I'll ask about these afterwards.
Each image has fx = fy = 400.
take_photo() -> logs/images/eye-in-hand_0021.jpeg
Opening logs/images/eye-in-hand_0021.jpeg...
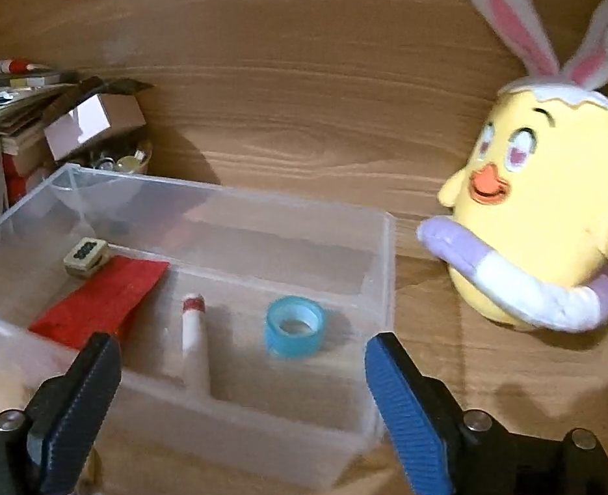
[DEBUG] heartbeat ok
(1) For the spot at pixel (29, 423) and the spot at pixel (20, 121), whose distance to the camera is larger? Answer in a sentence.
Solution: Depth comparison of the spot at pixel (29, 423) and the spot at pixel (20, 121): the farther is the spot at pixel (20, 121).
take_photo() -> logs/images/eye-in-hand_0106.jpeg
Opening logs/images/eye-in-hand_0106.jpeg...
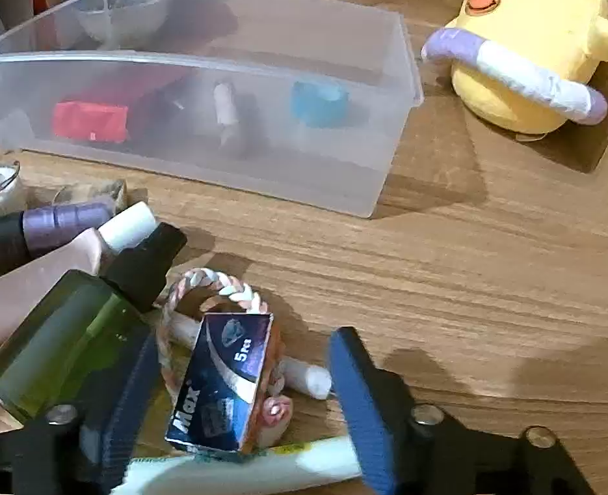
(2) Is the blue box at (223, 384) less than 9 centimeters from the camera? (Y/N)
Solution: N
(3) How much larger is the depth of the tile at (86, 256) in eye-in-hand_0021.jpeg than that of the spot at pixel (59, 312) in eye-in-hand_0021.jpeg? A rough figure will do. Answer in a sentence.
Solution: How much farther the tile at (86, 256) in eye-in-hand_0021.jpeg is than the spot at pixel (59, 312) in eye-in-hand_0021.jpeg from the camera: 5 centimeters.
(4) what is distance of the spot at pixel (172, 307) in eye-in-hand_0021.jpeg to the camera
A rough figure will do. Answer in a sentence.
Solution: The spot at pixel (172, 307) in eye-in-hand_0021.jpeg appears at a camera distance of 28 centimeters.
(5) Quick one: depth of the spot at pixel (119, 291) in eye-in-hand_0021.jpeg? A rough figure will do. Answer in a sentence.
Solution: The photo places the spot at pixel (119, 291) in eye-in-hand_0021.jpeg at a depth of 27 centimeters.
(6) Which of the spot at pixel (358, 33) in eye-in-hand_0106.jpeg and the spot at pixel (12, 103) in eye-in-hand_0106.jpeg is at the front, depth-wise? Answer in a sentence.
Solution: Comparing the spot at pixel (358, 33) in eye-in-hand_0106.jpeg and the spot at pixel (12, 103) in eye-in-hand_0106.jpeg, the smaller distance from the camera belongs to the spot at pixel (12, 103) in eye-in-hand_0106.jpeg.
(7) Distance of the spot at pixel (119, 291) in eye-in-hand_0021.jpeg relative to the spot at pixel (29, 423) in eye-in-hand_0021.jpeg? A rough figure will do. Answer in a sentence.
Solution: The real-world distance between the spot at pixel (29, 423) in eye-in-hand_0021.jpeg and the spot at pixel (119, 291) in eye-in-hand_0021.jpeg is approximately 22 centimeters.
